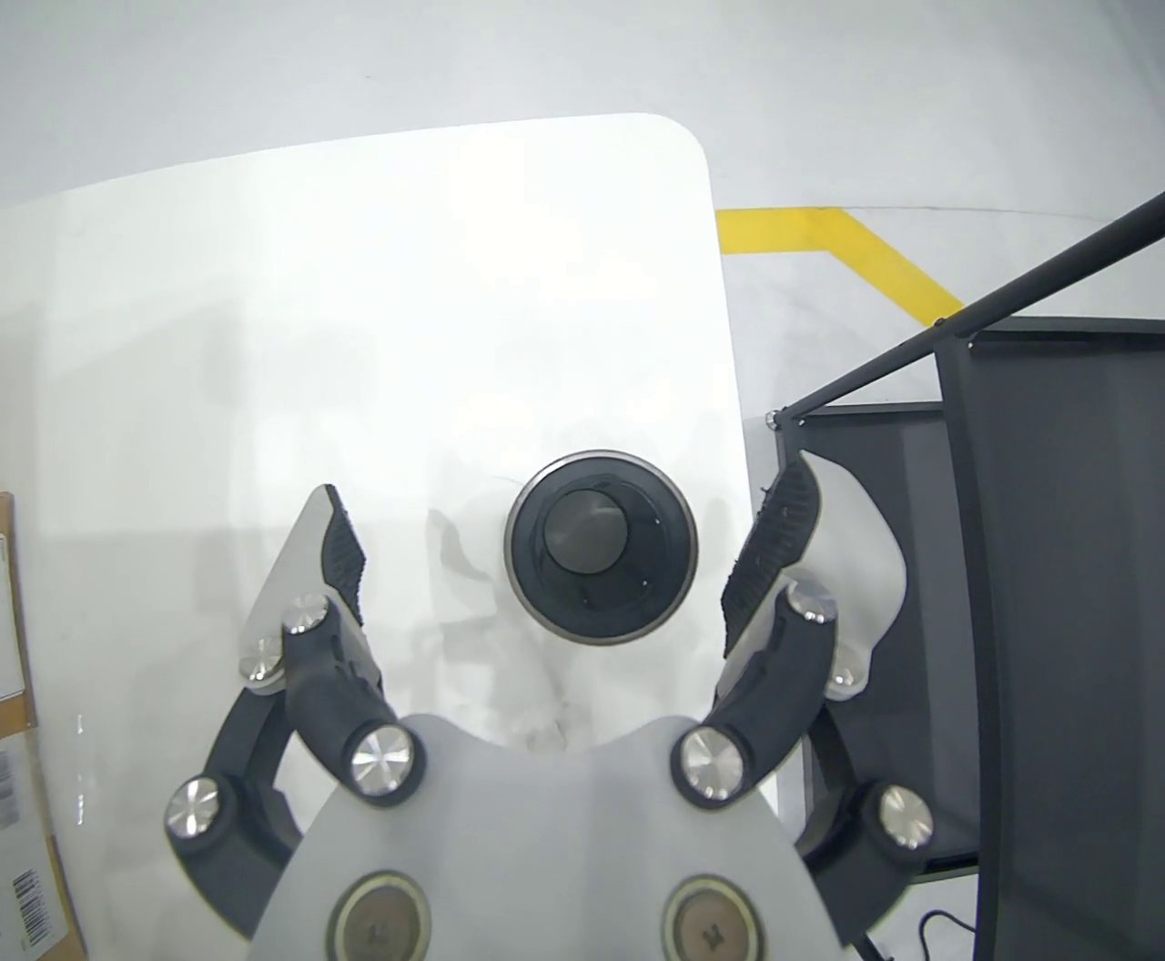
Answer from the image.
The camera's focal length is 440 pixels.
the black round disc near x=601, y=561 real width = 2 in
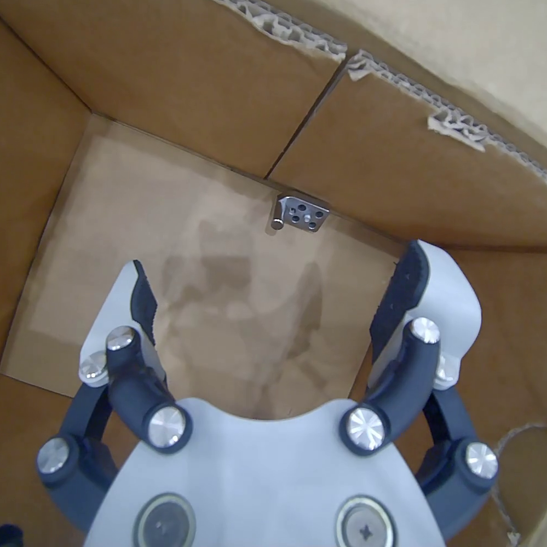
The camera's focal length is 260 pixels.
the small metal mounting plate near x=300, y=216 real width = 1 in
